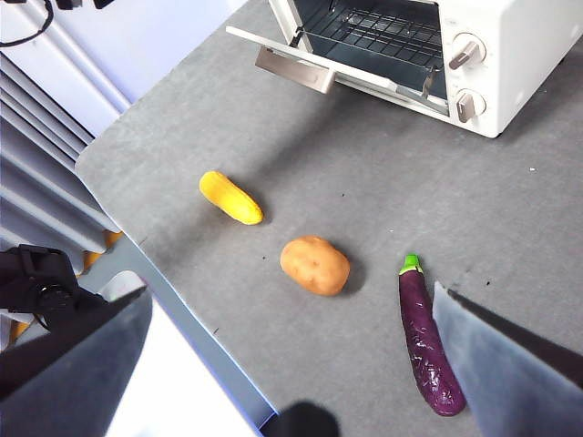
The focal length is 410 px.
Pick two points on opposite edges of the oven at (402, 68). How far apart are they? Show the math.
Physical size ≈ 36.2 cm
Endpoints: (263, 68), (553, 68)
Size in pixels = 553 − 263 = 290 px
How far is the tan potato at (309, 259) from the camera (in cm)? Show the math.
Physical size ≈ 8.3 cm
Endpoints: (289, 242), (341, 286)
Size in pixels = √((341 − 289)² + (286 − 242)²) = 68 px
Depth = focal length × physical size ÷ size in pixels = 410 × 8.3 ÷ 68 = 50.0 cm
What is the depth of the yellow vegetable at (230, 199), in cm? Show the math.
Physical size ≈ 4.0 cm
Endpoints: (222, 209), (240, 188)
Size in pixels = √((240 − 222)² + (209 − 188)²) = 28 px
Depth = focal length × physical size ÷ size in pixels = 410 × 4.0 ÷ 28 = 58.6 cm
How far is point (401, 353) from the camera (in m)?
0.438
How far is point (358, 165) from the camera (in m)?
0.586
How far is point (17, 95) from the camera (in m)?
1.259
